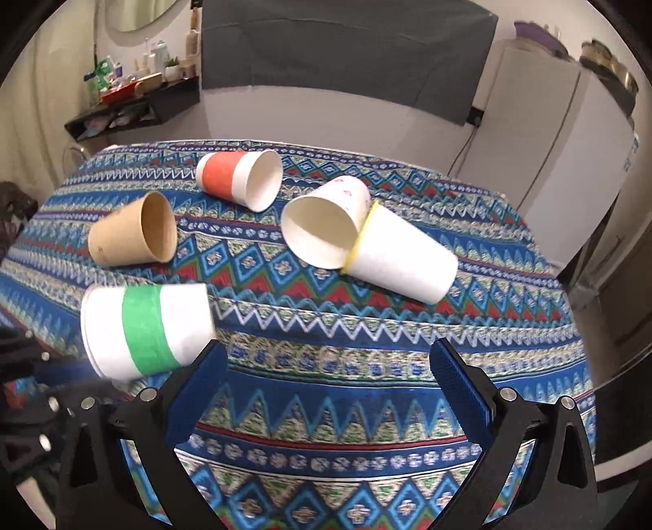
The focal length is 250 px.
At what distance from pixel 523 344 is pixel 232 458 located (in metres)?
0.306

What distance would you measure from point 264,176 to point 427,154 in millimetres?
966

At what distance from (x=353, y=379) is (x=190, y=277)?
0.170m

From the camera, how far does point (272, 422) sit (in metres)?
0.150

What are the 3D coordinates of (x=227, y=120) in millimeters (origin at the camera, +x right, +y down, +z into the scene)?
(-438, -676, 914)

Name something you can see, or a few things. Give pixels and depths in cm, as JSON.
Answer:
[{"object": "brown cup", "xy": [135, 237], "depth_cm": 16.6}, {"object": "red-banded cup", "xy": [241, 179], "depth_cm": 23.3}, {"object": "patterned blue cloth", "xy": [367, 347], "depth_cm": 19.5}]

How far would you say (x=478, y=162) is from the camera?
839mm

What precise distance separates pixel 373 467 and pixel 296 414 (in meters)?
0.069

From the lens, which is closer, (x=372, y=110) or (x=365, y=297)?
(x=365, y=297)

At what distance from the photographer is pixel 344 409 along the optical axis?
0.533ft

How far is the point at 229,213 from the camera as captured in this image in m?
0.274

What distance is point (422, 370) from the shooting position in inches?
7.40

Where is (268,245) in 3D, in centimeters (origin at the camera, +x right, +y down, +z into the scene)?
(-5.7, -2.6, 25.0)

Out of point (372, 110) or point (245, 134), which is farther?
point (245, 134)

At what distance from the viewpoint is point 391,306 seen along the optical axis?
0.225 m

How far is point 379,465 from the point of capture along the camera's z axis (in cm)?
13.6

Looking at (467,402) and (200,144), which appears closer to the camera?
(467,402)

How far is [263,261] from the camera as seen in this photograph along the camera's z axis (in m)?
0.236
